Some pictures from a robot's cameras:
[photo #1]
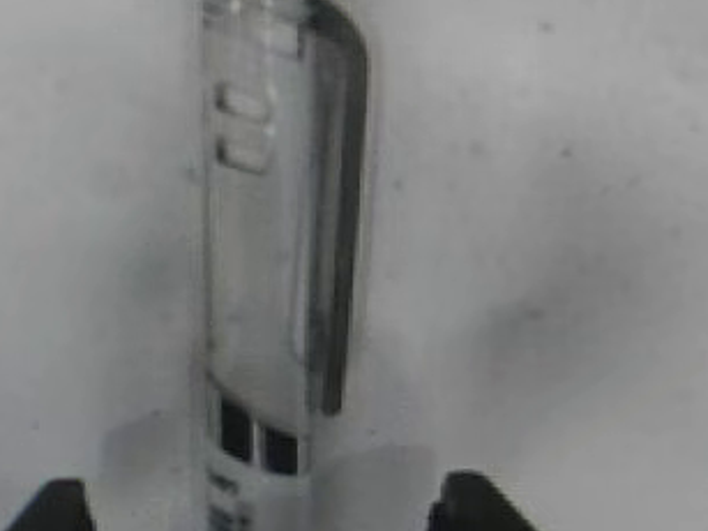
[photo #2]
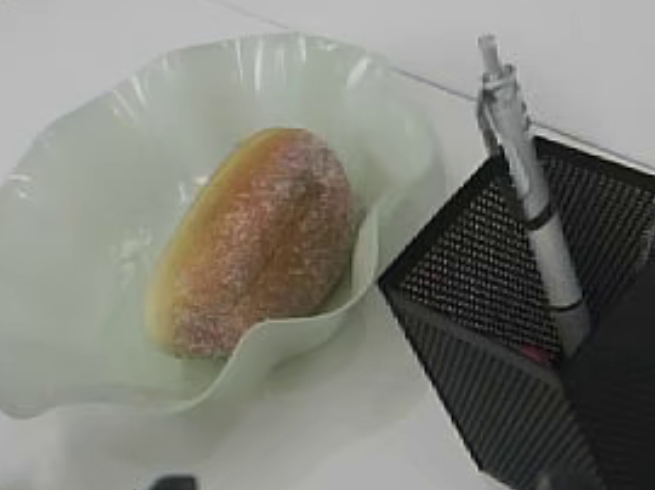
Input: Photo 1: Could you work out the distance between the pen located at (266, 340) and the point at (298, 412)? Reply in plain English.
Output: My estimate is 0.9cm.
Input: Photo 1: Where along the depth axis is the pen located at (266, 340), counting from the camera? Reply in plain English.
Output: The pen located at (266, 340) sits about 11.2cm away.
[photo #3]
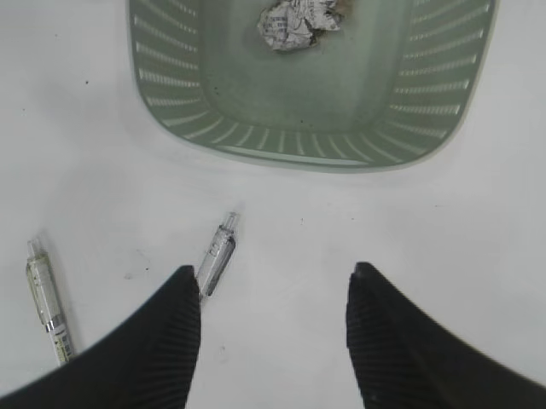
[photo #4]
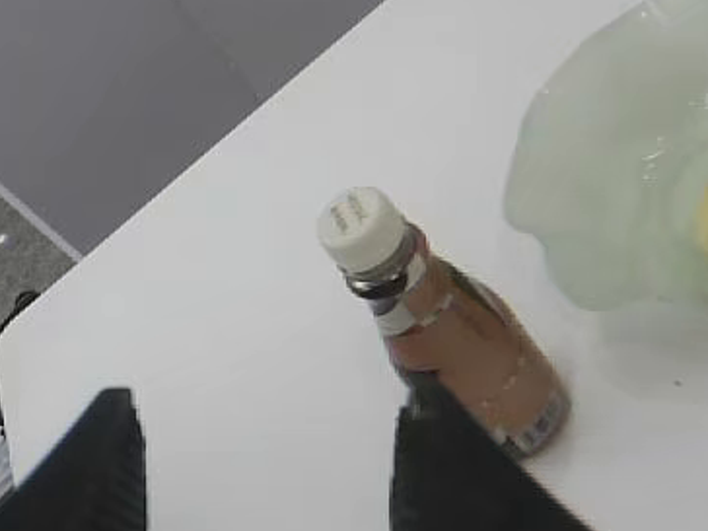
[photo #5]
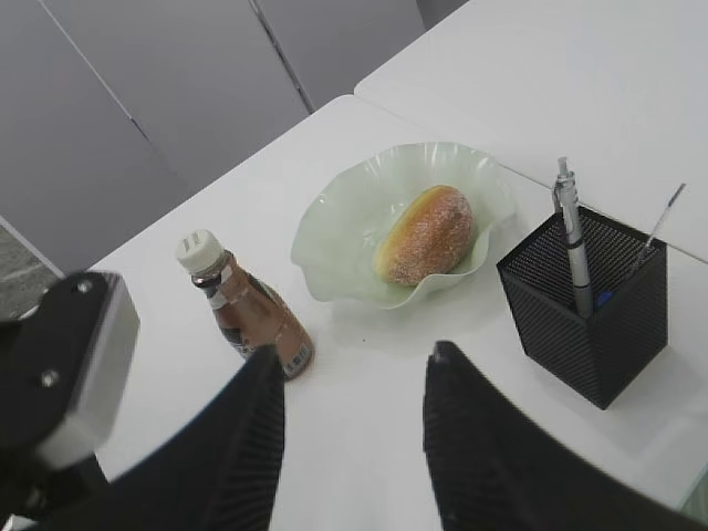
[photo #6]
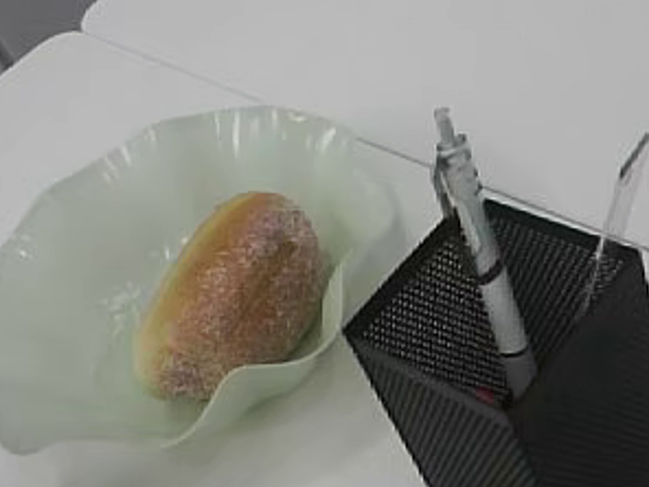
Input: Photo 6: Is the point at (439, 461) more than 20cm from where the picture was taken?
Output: Yes
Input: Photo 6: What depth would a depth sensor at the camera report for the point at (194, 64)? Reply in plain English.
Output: Close to 74.3cm.
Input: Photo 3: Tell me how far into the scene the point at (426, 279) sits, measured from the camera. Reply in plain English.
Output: About 28.6cm from the camera.
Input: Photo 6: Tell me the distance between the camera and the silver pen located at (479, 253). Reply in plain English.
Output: It's 37.3cm away.
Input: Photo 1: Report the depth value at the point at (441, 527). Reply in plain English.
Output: 10.7cm or so.
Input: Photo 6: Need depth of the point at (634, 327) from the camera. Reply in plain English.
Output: 34.5cm, roughly.
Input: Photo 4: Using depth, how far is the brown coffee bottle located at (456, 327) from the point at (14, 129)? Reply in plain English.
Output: I get 96.7cm.
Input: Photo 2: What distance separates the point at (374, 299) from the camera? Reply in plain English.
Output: Somewhere near 50.6cm.
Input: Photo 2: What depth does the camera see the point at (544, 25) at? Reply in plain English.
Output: Around 58.6cm.
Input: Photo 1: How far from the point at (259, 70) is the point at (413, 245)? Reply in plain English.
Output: roughly 2.7cm
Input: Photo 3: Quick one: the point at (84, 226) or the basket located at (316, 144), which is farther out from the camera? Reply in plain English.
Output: The point at (84, 226) is the more distant one.
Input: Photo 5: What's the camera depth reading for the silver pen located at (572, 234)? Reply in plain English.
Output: 36.7cm.
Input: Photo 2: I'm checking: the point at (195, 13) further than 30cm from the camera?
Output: Yes
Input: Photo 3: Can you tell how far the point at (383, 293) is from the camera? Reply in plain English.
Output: Looks like 9.7cm.
